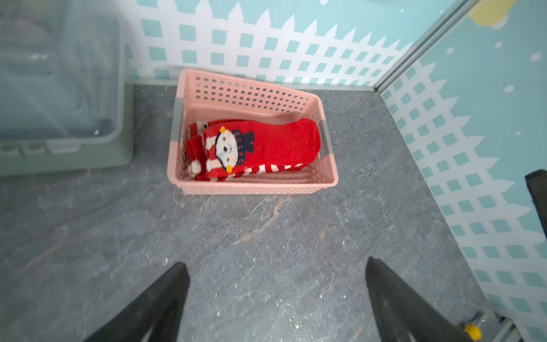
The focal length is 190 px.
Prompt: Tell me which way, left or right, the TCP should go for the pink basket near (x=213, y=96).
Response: left

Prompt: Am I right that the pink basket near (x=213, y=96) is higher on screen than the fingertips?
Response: yes

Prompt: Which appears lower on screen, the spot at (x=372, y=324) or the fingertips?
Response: the spot at (x=372, y=324)

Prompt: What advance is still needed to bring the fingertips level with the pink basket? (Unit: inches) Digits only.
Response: 14.3

